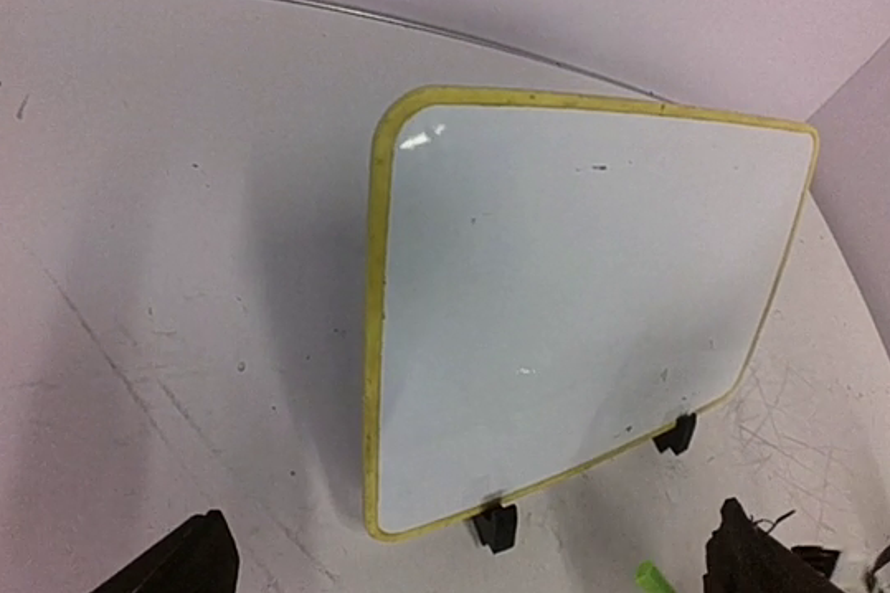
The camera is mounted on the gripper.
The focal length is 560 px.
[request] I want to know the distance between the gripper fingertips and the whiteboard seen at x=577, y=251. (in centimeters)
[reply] approximately 15.6 centimeters
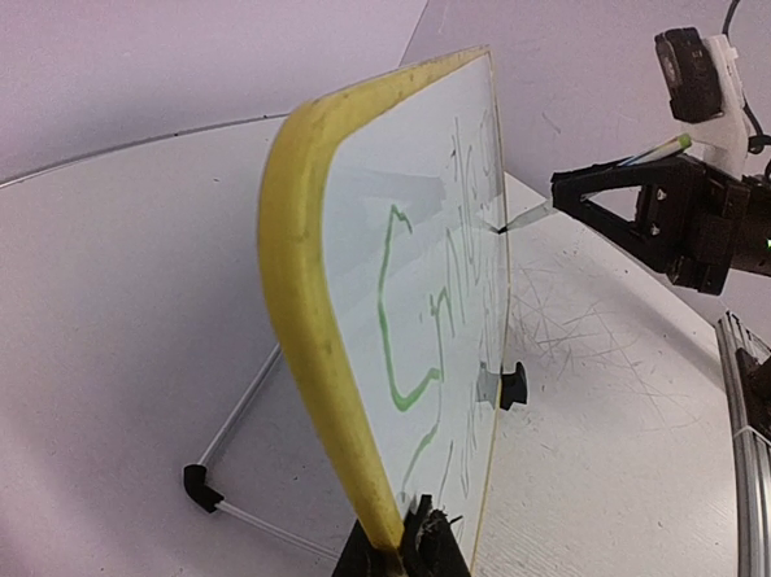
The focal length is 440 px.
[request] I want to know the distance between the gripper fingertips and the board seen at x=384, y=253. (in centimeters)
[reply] approximately 6.3 centimeters
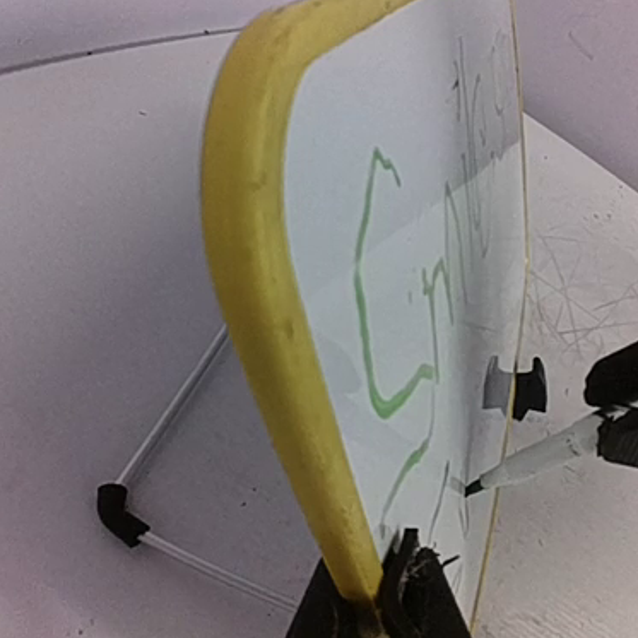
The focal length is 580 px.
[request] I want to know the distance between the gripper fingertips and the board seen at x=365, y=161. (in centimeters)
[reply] approximately 7.0 centimeters
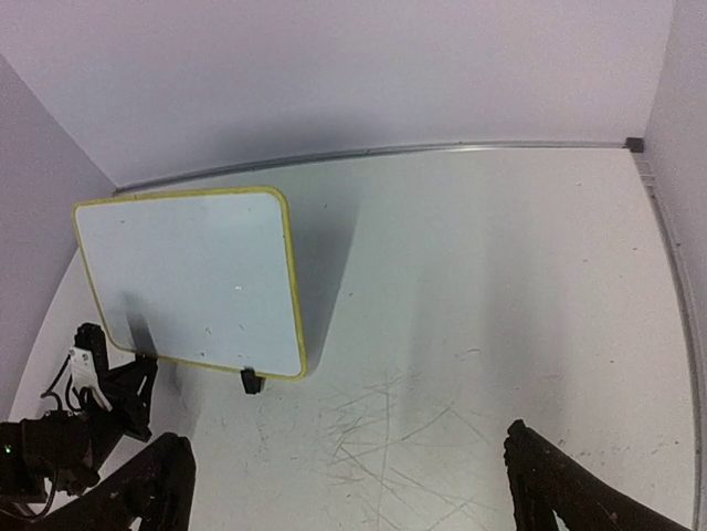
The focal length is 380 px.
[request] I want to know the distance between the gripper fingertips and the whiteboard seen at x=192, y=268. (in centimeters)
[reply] approximately 32.1 centimeters
